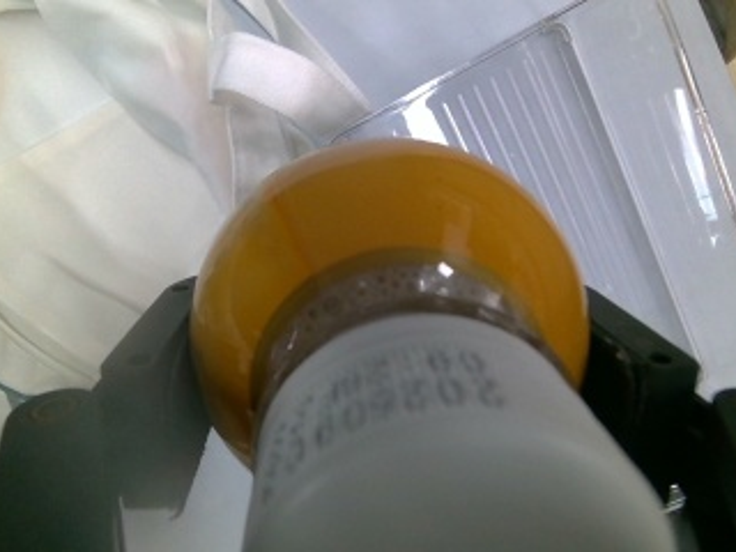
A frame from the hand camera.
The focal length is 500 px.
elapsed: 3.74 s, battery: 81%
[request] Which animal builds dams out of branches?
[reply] The beaver
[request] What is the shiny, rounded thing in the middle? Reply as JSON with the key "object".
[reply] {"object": "bottle"}
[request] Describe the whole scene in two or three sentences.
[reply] An amber bottle with a pale cap is held between two dark gripper jaws. Behind it, white fabric lies on the left and a clear, ridged plastic item is on the right.
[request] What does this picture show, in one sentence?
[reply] A dark gripper holds an amber bottle with a pale grey-white cap, seen from above.
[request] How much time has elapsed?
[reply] The elapsed time is 3.74 s.
[request] How far are the spot at pixel (127, 399) and the orange bottle at (394, 277) from each other? Reply in plain English.
[reply] The segment joining the spot at pixel (127, 399) and the orange bottle at (394, 277) has a length of 4.1 cm.
